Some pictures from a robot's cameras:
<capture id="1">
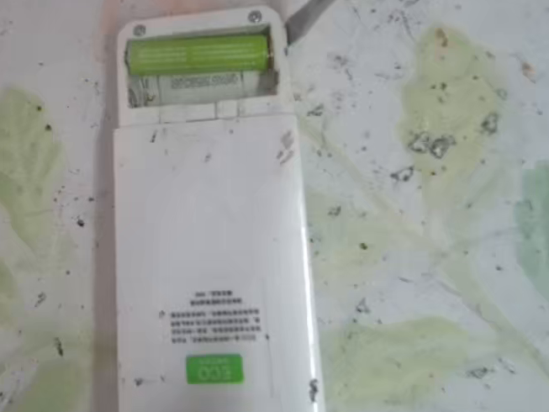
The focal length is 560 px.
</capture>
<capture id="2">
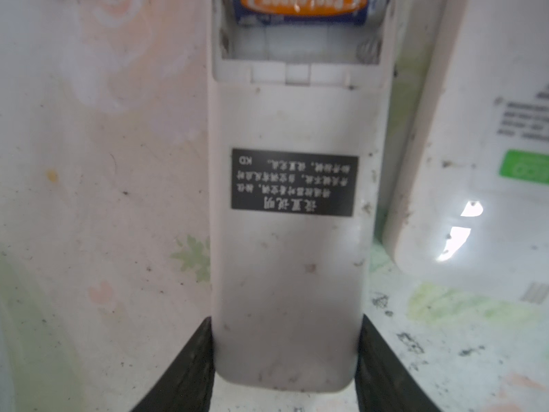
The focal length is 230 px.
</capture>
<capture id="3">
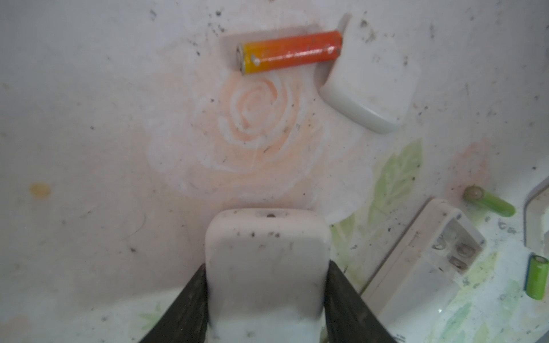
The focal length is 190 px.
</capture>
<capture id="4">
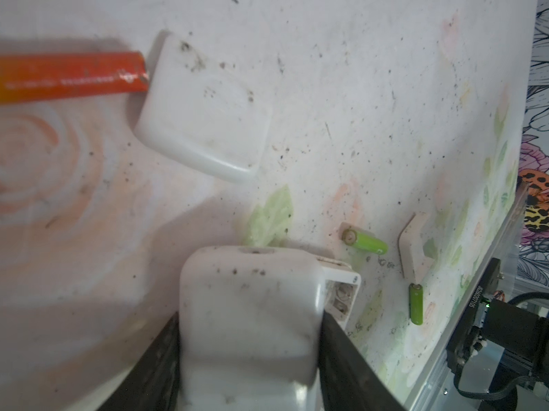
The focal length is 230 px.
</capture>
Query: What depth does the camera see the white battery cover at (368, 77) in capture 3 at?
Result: Around 8.9 cm.
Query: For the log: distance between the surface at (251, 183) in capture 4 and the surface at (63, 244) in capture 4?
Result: Around 7.0 cm.
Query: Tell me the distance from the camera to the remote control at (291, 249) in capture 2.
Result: Around 7.3 cm.
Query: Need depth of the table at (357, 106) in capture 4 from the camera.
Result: Around 14.3 cm.
